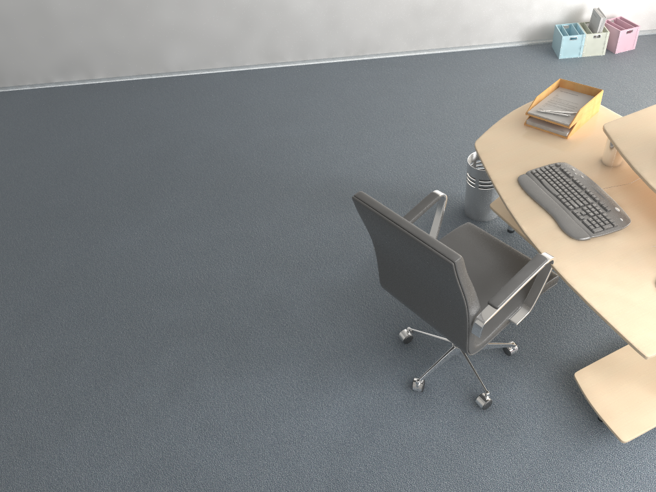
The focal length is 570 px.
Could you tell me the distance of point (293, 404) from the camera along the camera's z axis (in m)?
2.65

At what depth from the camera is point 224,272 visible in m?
3.35

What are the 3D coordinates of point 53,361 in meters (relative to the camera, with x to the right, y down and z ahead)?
(-1.43, 0.60, 3.00)

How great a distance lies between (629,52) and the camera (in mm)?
4752

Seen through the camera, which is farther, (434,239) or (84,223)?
(84,223)

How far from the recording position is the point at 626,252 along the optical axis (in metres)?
2.11

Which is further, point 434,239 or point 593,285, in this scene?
point 593,285

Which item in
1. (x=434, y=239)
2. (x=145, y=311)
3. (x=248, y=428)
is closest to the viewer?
(x=434, y=239)

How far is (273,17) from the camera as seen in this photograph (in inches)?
198

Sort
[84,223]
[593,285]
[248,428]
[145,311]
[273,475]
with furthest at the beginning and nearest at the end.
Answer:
[84,223]
[145,311]
[248,428]
[273,475]
[593,285]

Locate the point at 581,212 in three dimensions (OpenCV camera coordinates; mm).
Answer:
(1002, -132, 2265)

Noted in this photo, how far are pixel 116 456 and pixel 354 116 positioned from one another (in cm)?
299

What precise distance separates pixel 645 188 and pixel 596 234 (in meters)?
0.39

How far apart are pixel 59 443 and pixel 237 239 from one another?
1.48 metres

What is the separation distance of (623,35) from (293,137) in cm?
283

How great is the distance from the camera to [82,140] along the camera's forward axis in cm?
471

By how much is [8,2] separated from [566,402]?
5.41 metres

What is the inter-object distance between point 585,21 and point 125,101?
4.08 m

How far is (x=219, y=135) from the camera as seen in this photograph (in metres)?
4.52

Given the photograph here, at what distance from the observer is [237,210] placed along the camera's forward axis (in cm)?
378

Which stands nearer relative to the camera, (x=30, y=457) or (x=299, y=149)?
(x=30, y=457)

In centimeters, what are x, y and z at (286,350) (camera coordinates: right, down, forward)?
(-21, 52, 288)

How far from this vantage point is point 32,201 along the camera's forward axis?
4.14m
